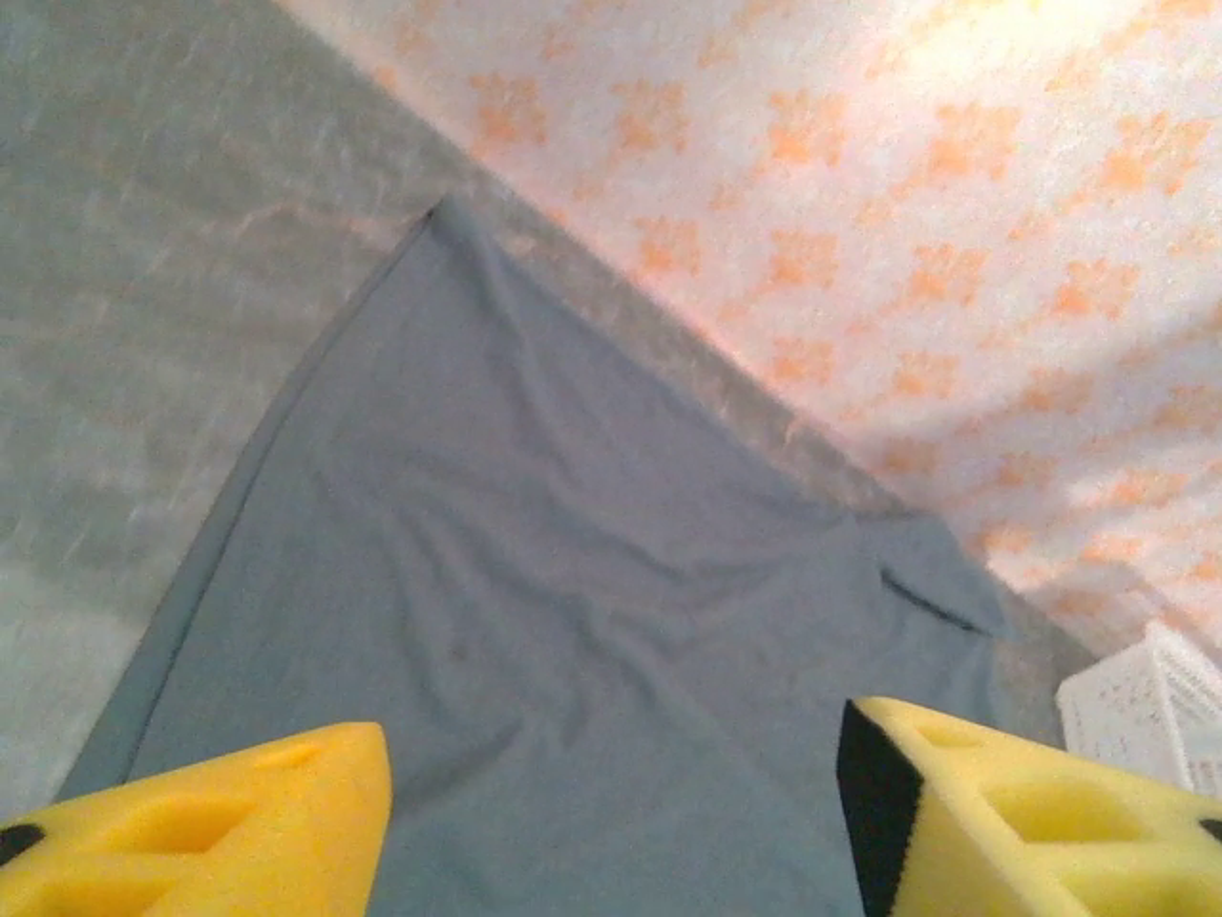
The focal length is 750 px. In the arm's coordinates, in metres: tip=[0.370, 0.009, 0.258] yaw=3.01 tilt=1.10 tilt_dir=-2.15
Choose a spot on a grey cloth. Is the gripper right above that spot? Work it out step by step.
Grey cloth: at (482, 543)
Going straight down, the gripper lands at: (173, 812)
Offset right in the picture ≈ 0.116 m
Offset up in the picture ≈ 0.130 m
Picture right, in the arm's axes = (cos(yaw), sin(yaw)) = (cos(3.01), sin(3.01)) = (-0.991, 0.131)
Picture up, in the arm's axes = (-sin(yaw), cos(yaw)) = (-0.131, -0.991)
Move = offset right × picture right + offset up × picture up = 0.116 × (-0.991, 0.131) + 0.130 × (-0.131, -0.991) = (-0.132, -0.114) m
Goal = tip + move = (0.370, 0.009) + (-0.132, -0.114) = (0.238, -0.105) m
Length of the move = √((-0.132)² + (-0.114)²) = 0.174 m
Lined up (within 0.02 m)? 0.174 ≥ 0.02, so no
